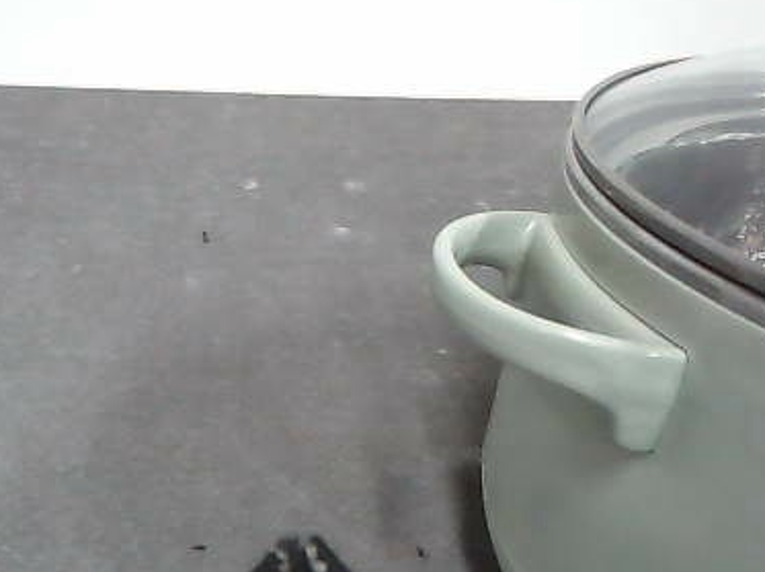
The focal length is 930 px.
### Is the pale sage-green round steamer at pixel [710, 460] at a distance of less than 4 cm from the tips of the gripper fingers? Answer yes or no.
no

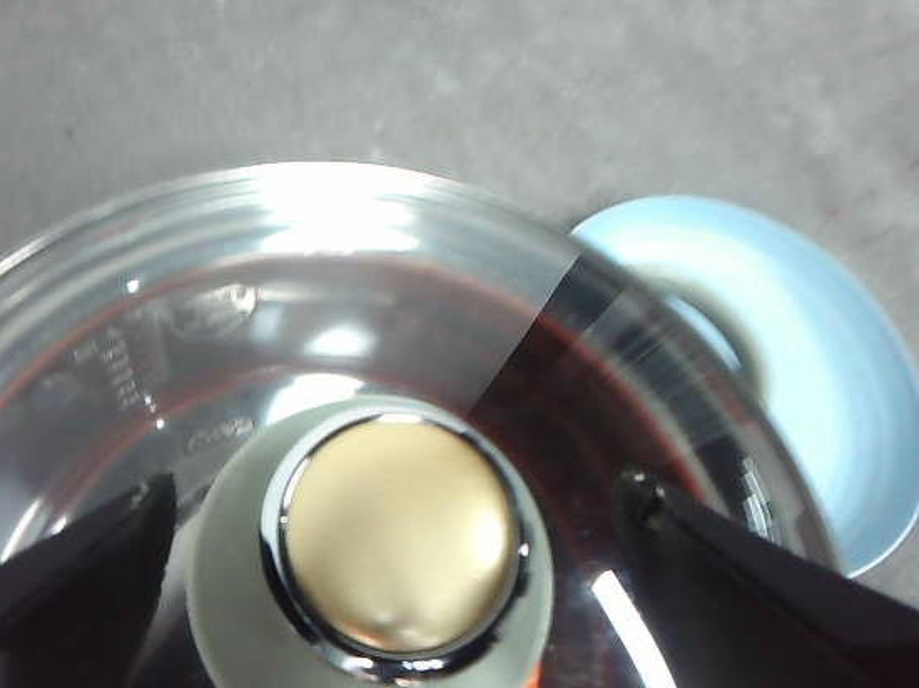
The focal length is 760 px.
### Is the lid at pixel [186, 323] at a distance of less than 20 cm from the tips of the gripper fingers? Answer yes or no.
yes

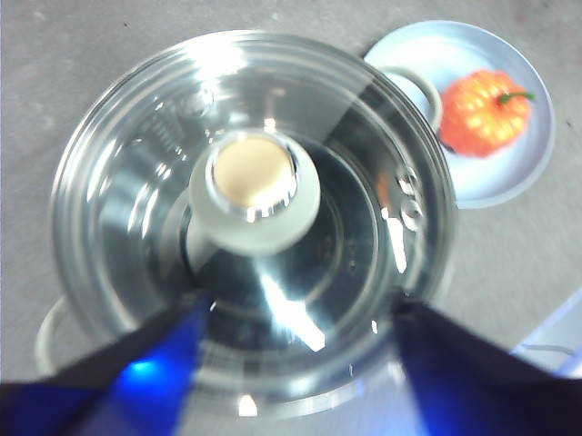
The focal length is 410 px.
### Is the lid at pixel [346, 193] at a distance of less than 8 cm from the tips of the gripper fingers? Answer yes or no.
no

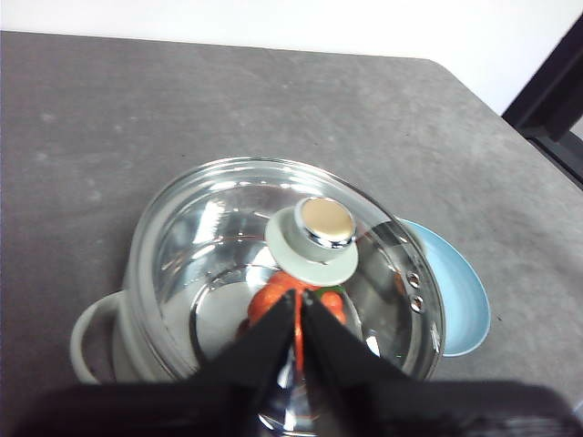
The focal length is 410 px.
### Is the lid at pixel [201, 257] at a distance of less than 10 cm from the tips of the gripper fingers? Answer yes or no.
no

